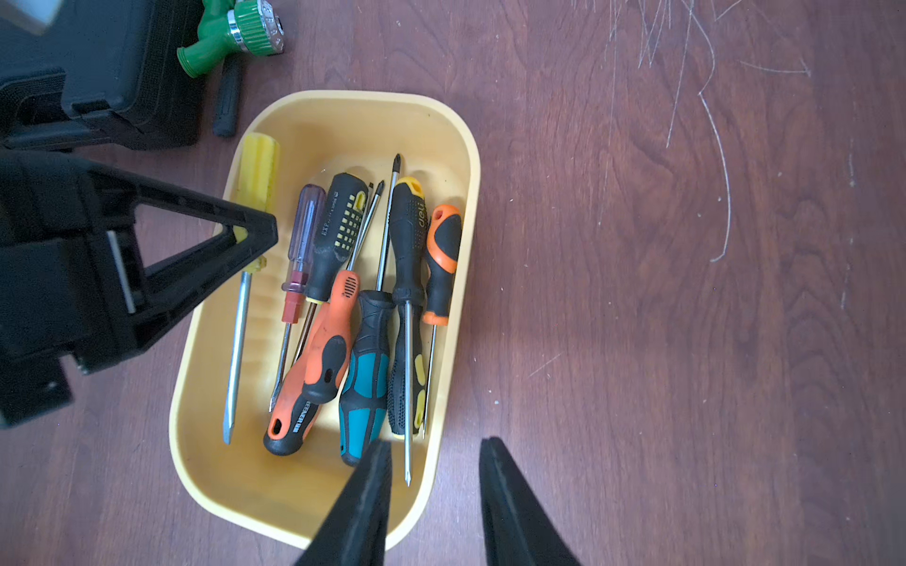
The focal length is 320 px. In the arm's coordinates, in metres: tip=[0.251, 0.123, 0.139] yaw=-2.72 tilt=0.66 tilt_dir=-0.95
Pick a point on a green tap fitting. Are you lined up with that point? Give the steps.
Green tap fitting: at (235, 29)
Going straight down, the gripper lands at: (468, 391)
Offset right in the picture ≈ -0.192 m
Offset up in the picture ≈ 0.275 m
Picture right, in the arm's axes = (cos(yaw), sin(yaw)) = (cos(-2.72), sin(-2.72)) = (-0.912, -0.409)
Picture up, in the arm's axes = (-sin(yaw), cos(yaw)) = (0.409, -0.912)
Move = offset right · picture right + offset up · picture up = -0.192 · (-0.912, -0.409) + 0.275 · (0.409, -0.912) = (0.288, -0.172) m
Goal = tip + move = (0.251, 0.123) + (0.288, -0.172) = (0.539, -0.049) m
Length of the move = √(0.288² + (-0.172)²) = 0.335 m
Lined up (within 0.02 m)? 0.335 ≥ 0.02, so no
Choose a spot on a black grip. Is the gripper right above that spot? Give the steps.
Black grip: at (226, 103)
Going straight down, the gripper lands at: (468, 391)
Offset right in the picture ≈ -0.214 m
Offset up in the picture ≈ 0.229 m
Picture right, in the arm's axes = (cos(yaw), sin(yaw)) = (cos(-2.72), sin(-2.72)) = (-0.912, -0.409)
Picture up, in the arm's axes = (-sin(yaw), cos(yaw)) = (0.409, -0.912)
Move = offset right · picture right + offset up · picture up = -0.214 · (-0.912, -0.409) + 0.229 · (0.409, -0.912) = (0.289, -0.121) m
Goal = tip + move = (0.251, 0.123) + (0.289, -0.121) = (0.540, 0.002) m
Length of the move = √(0.289² + (-0.121)²) = 0.313 m
Lined up (within 0.02 m)? 0.313 ≥ 0.02, so no
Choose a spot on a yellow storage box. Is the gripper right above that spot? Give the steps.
Yellow storage box: at (470, 161)
Going straight down, the gripper lands at: (468, 391)
Offset right in the picture ≈ 0.007 m
Offset up in the picture ≈ 0.125 m
Picture right, in the arm's axes = (cos(yaw), sin(yaw)) = (cos(-2.72), sin(-2.72)) = (-0.912, -0.409)
Picture up, in the arm's axes = (-sin(yaw), cos(yaw)) = (0.409, -0.912)
Move = offset right · picture right + offset up · picture up = 0.007 · (-0.912, -0.409) + 0.125 · (0.409, -0.912) = (0.045, -0.117) m
Goal = tip + move = (0.251, 0.123) + (0.045, -0.117) = (0.296, 0.006) m
Length of the move = √(0.045² + (-0.117)²) = 0.125 m
Lined up (within 0.02 m)? 0.125 ≥ 0.02, so no
